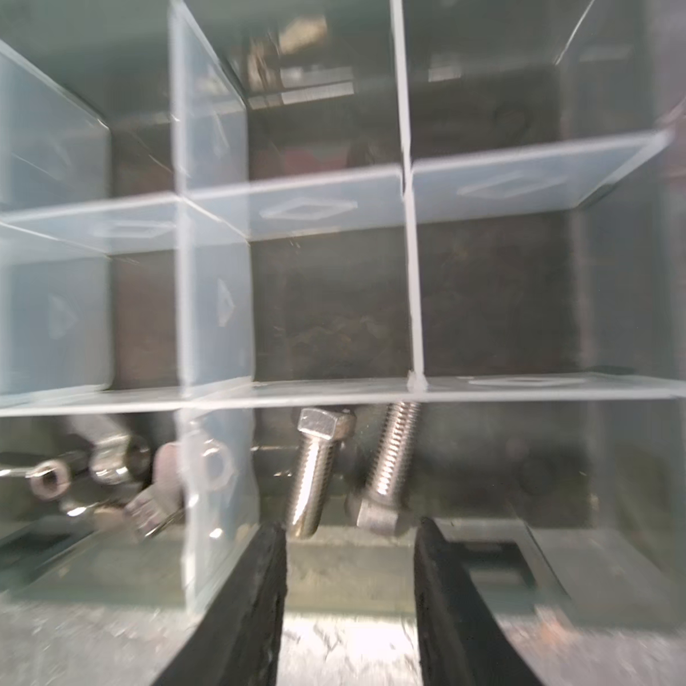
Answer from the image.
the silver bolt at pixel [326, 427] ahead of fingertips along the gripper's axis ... 56 millimeters.
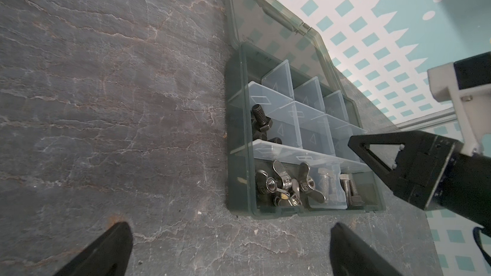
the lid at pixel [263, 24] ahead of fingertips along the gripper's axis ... 368 millimeters.
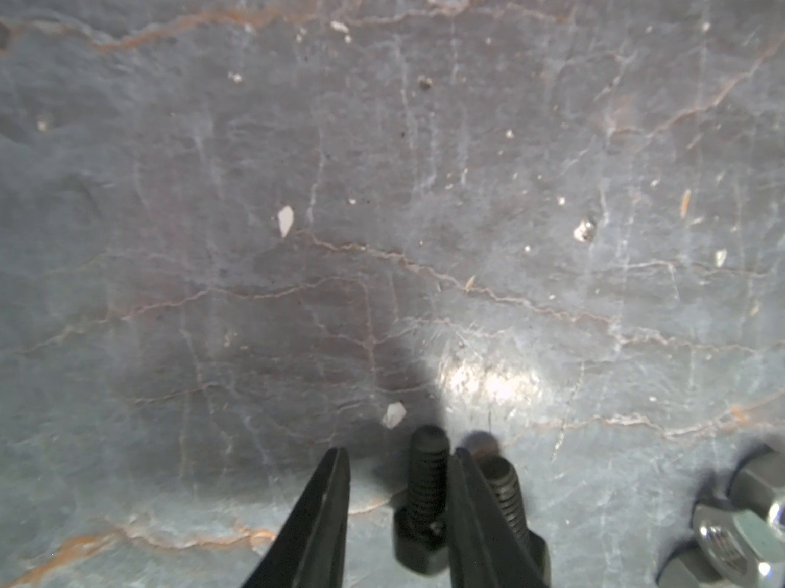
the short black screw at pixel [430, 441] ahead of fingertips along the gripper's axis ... 7 millimeters.
